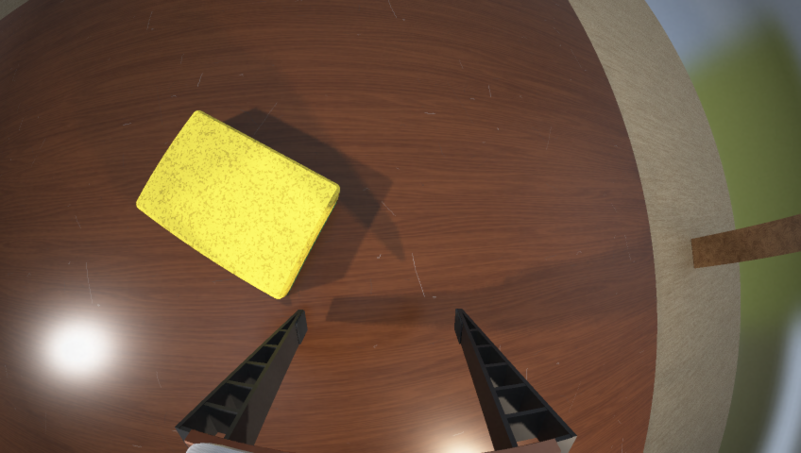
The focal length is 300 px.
Distance and direction, both horizontal and vertical, from the gripper's aim to the sponge at (239, 203)? Give it in centimetres. No need to be exact.
Left by 7cm, then up by 6cm.
need to line the fingers up with the surface at (105, 60), which way, left or right?
Left.
For the fingertips to meet the surface at (374, 225), what sideways, vertical and forward/back shift is required? Give it in centimetres. No need to be exact.
Left by 0cm, then up by 4cm, then forward by 4cm.
Looking at the image, is the surface at (443, 18) situated on the gripper's left or right?
Right.
